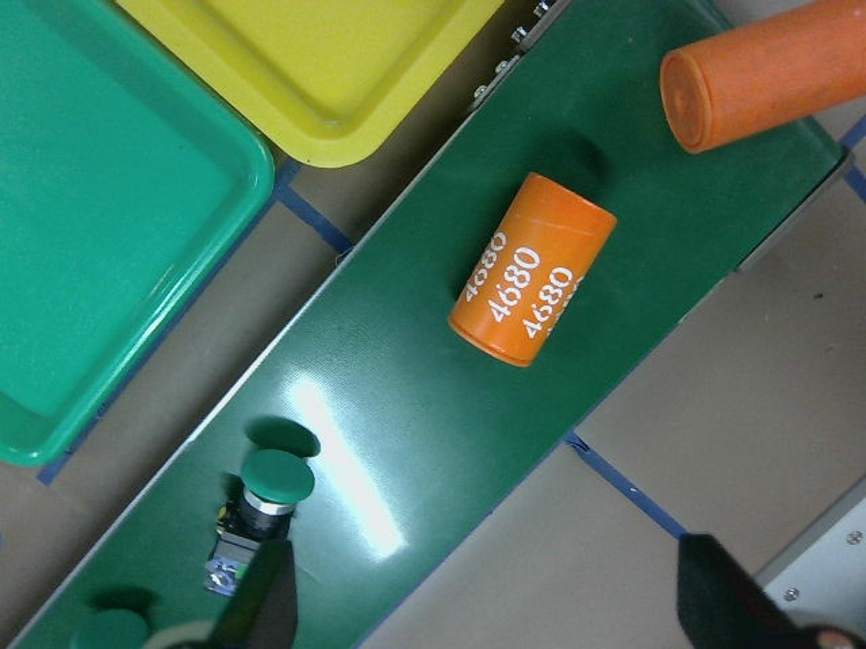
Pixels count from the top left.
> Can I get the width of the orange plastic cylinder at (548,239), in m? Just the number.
0.045
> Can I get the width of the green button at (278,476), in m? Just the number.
0.026
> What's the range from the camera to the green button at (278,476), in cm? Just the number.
32.9
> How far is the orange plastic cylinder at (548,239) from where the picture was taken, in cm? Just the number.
27.6
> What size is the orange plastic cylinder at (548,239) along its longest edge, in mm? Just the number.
81
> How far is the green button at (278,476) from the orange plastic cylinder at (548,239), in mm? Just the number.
184
